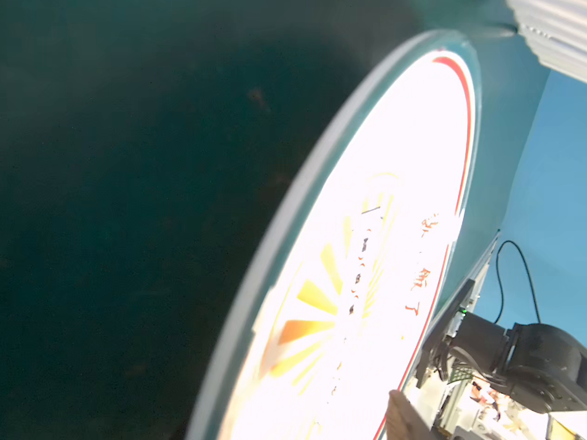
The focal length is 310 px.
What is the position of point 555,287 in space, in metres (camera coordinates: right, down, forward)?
(0.523, 0.125, 0.609)

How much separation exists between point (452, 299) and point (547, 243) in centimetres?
33.1

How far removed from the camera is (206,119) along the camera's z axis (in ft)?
0.21

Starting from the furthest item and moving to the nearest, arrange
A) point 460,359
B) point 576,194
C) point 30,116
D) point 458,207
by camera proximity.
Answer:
1. point 576,194
2. point 460,359
3. point 458,207
4. point 30,116

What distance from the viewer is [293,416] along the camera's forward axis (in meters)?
0.12

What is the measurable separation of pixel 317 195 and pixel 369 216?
0.222 feet

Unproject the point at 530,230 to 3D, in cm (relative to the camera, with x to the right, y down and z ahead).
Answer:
(47.0, 2.1, 60.9)

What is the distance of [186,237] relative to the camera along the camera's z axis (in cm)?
7.0

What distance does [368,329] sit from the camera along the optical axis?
172mm

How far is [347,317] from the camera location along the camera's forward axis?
140 mm

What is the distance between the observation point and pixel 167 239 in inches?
2.63

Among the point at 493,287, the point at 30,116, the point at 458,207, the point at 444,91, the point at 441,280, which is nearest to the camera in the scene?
the point at 30,116

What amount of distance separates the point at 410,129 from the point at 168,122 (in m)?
0.09

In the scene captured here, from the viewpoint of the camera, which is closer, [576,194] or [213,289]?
[213,289]

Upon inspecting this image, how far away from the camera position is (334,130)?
2.39 inches

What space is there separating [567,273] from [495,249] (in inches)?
4.91

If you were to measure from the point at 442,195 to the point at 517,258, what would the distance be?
24.04 inches

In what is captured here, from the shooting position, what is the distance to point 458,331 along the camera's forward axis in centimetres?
40.3

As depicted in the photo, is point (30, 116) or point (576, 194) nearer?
point (30, 116)

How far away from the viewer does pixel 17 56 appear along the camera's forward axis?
1.60 inches

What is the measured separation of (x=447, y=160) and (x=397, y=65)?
98 mm

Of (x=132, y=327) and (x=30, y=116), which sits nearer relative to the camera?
(x=30, y=116)

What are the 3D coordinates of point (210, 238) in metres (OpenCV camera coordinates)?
(-0.020, 0.005, 0.076)
